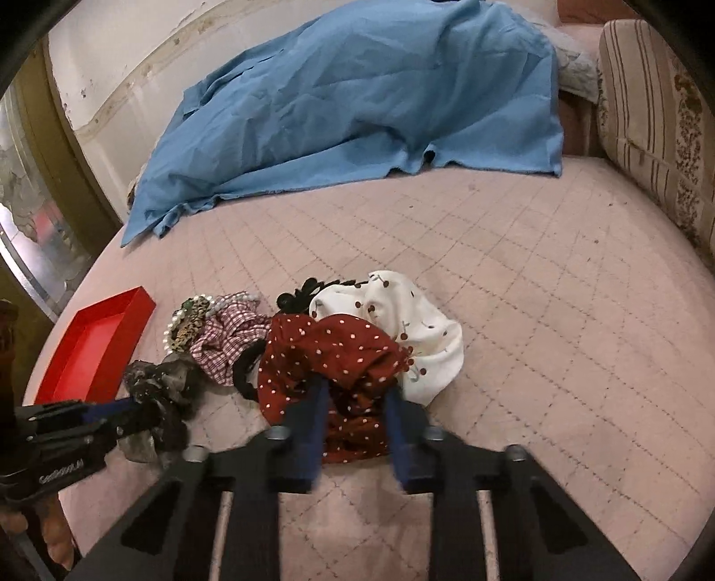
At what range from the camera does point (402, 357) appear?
105mm

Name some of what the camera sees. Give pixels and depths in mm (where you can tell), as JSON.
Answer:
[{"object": "red polka-dot scrunchie", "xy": [331, 353], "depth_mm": 109}, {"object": "tray", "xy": [94, 340]}, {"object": "white cherry-print scrunchie", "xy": [402, 322], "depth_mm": 129}]

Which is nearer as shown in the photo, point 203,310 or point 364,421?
point 364,421

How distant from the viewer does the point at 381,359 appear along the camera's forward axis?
0.341ft

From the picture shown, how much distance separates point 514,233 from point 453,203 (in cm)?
8.6

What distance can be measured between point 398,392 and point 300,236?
249mm

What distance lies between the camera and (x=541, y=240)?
0.694 feet

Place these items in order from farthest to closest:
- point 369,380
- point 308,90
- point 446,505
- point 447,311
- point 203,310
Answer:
point 308,90 > point 203,310 > point 447,311 > point 369,380 > point 446,505

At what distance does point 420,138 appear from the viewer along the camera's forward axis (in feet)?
1.246

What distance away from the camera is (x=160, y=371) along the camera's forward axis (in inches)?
6.33

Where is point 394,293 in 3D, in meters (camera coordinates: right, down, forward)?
(0.020, -0.007, 0.129)

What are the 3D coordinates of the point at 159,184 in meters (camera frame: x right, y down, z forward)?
(-0.462, -0.294, 0.483)

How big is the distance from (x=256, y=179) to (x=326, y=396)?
47.8 centimetres

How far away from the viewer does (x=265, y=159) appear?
43.8 cm

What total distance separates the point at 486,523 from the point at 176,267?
45.2 centimetres

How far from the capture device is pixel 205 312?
0.689 ft

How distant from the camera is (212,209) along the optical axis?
0.483m
